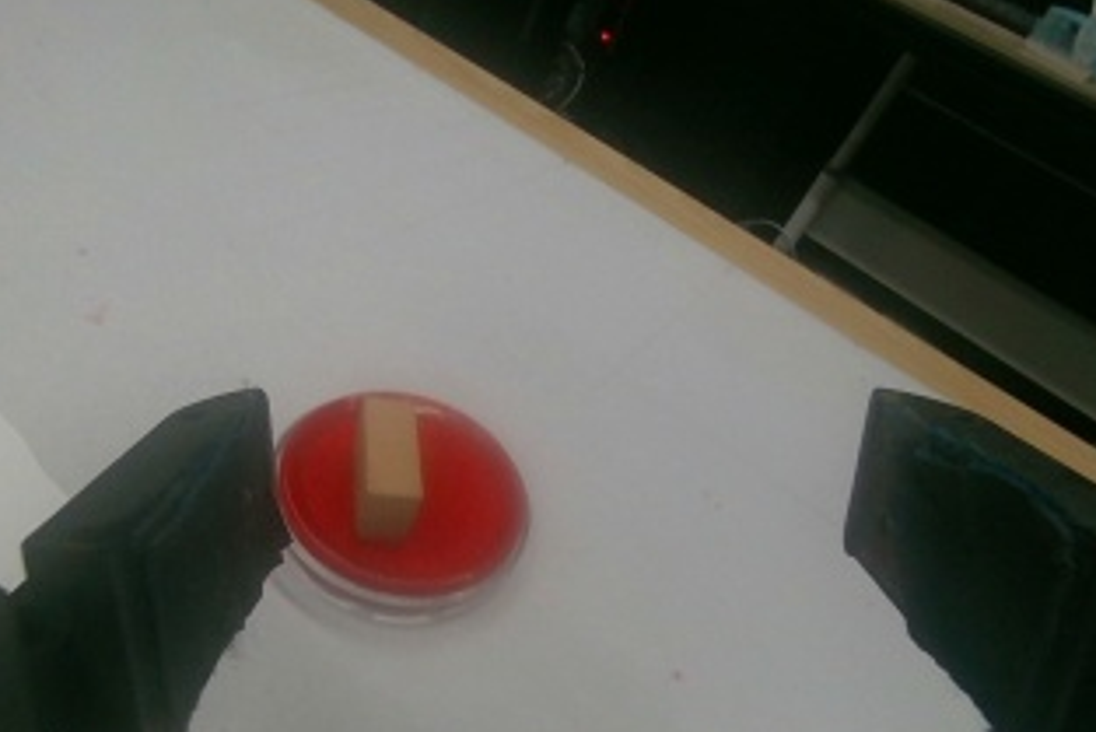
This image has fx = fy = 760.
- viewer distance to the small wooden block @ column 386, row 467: 20 centimeters.
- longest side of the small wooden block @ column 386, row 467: 4 centimeters.
